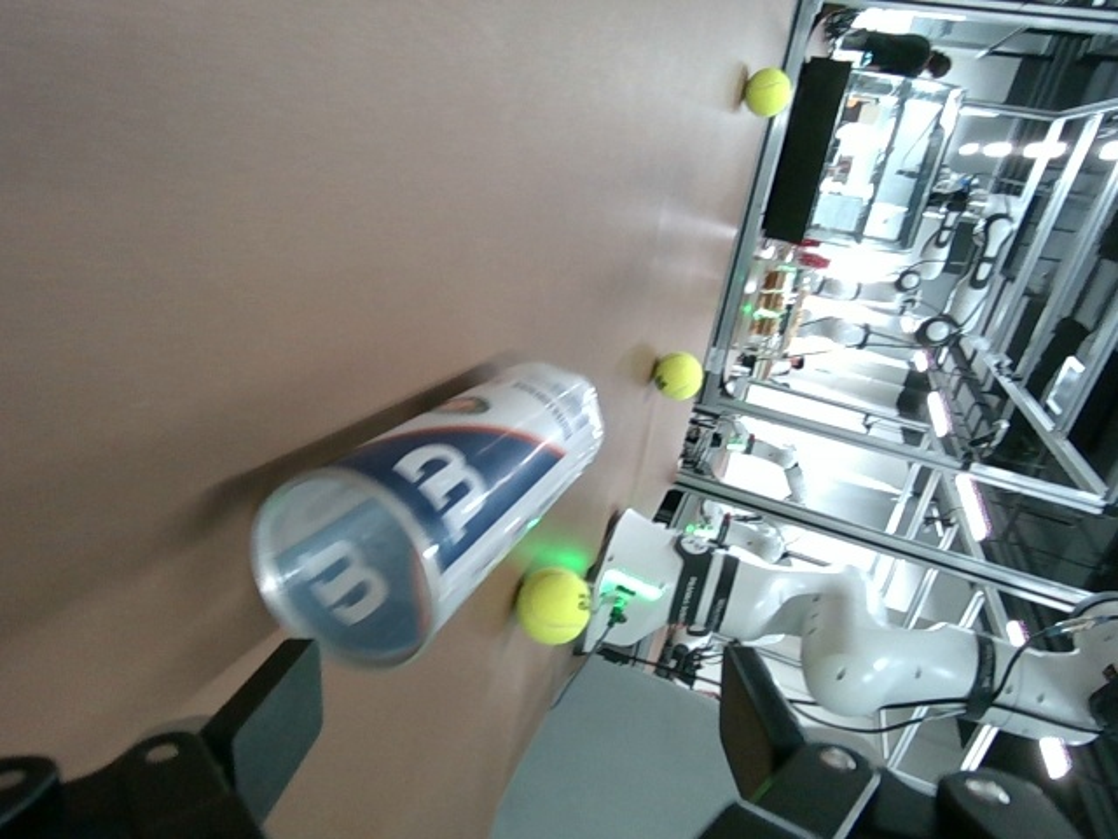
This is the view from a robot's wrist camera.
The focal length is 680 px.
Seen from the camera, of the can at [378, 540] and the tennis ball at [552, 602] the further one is the tennis ball.
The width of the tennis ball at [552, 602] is 0.06m.
